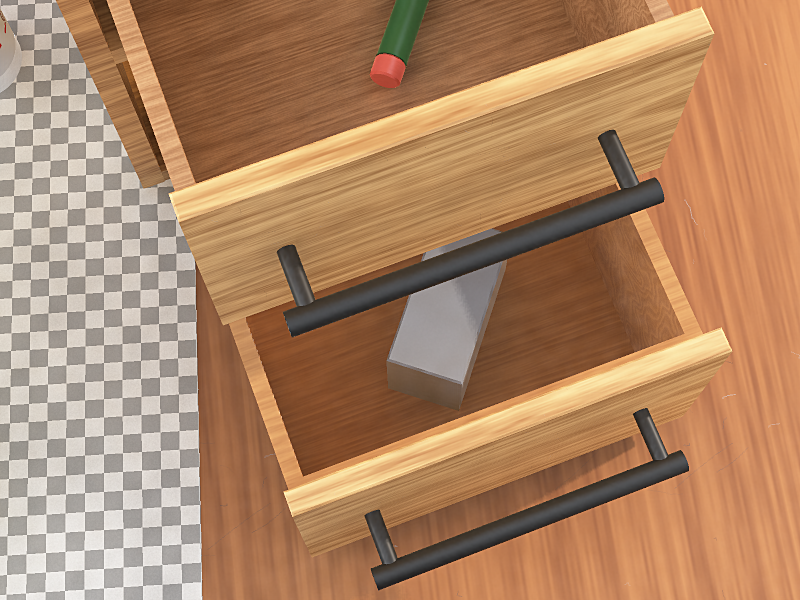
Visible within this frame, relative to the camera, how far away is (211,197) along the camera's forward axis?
0.529 meters

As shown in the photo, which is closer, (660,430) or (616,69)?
(616,69)

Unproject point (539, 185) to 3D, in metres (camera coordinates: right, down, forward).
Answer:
(0.060, -0.049, 0.632)

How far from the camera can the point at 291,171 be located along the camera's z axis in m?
0.531

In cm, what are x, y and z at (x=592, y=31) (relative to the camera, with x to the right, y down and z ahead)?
(8.6, -12.1, 66.1)

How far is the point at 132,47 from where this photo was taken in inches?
22.62

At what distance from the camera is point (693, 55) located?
56.0 cm

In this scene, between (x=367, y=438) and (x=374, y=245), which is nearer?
(x=374, y=245)

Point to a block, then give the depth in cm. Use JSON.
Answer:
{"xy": [444, 332], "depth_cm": 73.8}

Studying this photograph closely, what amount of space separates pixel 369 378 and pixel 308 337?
0.040 metres

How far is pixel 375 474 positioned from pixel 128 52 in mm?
210

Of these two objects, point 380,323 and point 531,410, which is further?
point 380,323

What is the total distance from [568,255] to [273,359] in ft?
0.562

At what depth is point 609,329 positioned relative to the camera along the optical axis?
2.617 ft

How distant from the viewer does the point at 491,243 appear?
1.920ft

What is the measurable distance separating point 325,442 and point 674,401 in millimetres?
184

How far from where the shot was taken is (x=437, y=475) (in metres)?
0.677

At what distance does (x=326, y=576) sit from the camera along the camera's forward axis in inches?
30.55
